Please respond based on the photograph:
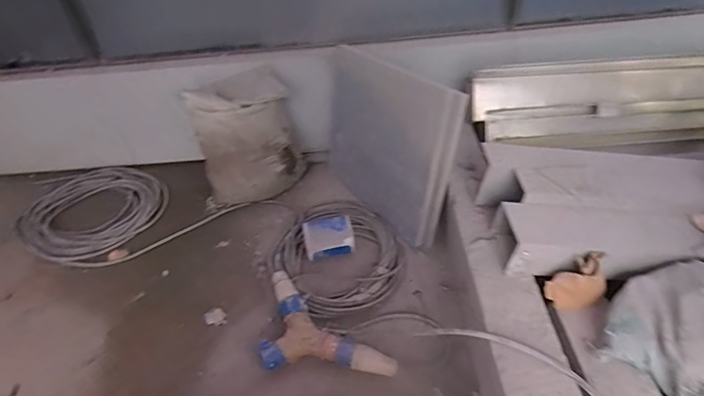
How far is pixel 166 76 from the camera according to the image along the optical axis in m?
1.319

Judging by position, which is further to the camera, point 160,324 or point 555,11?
point 555,11

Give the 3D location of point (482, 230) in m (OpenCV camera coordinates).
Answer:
(0.268, 0.067, 0.866)

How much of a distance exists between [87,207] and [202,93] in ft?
2.073

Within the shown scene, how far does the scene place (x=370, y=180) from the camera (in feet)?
4.078

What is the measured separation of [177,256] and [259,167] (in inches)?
13.69

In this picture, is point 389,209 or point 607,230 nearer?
point 607,230

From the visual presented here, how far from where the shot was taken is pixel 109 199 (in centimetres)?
142.5

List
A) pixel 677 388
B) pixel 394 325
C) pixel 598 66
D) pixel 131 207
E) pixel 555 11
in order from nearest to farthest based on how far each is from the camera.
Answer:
pixel 677 388 < pixel 394 325 < pixel 598 66 < pixel 555 11 < pixel 131 207

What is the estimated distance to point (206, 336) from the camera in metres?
0.989

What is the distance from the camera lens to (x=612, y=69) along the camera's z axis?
1.111 metres

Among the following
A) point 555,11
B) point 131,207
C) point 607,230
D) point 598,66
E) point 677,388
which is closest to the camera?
point 677,388

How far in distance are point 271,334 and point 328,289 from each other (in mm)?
183

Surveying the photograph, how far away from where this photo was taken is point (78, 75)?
4.432 feet

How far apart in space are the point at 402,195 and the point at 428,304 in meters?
0.290

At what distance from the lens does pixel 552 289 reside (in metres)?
0.752

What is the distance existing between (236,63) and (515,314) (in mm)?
1039

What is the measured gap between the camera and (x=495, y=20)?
4.105ft

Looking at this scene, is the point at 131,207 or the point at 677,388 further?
the point at 131,207

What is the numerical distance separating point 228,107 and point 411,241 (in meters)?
0.615

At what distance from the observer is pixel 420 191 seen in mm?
1044

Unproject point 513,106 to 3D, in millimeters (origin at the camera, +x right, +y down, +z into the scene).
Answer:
(432, -244, 1125)

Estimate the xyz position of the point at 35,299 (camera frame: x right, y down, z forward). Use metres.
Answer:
(-0.833, 0.266, 1.108)
